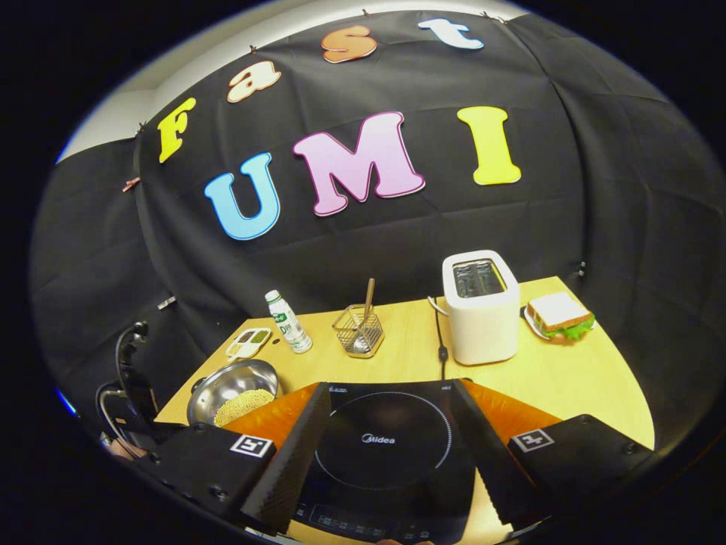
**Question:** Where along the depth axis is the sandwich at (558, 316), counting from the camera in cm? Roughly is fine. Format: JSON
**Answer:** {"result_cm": 34}

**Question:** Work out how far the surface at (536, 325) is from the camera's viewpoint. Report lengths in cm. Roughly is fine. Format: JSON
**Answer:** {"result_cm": 39}

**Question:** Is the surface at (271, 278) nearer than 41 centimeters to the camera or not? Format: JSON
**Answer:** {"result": false}

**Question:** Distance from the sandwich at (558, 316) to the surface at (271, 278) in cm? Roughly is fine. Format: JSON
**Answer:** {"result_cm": 94}

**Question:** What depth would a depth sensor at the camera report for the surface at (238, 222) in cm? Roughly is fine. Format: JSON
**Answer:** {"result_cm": 84}

